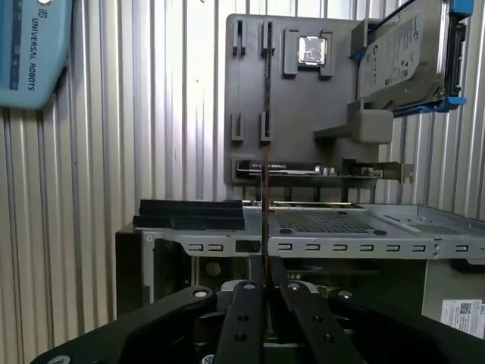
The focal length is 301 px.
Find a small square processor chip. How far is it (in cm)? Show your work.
Position in the image: (312, 52)
Endpoints: (311, 65), (313, 36)
Size in pixels = √((313 - 311)² + (65 - 36)²) = 29 px
Actual size ≈ 3.4 cm
Depth = focal length · actual size / size in pixels = 301 · 3.4 / 29 = 35.3 cm
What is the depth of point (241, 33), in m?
0.362
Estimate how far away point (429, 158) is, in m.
0.412
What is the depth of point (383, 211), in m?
0.398
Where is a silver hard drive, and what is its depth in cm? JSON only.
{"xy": [401, 58], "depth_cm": 29.2}
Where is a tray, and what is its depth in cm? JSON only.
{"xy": [303, 106], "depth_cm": 38.3}
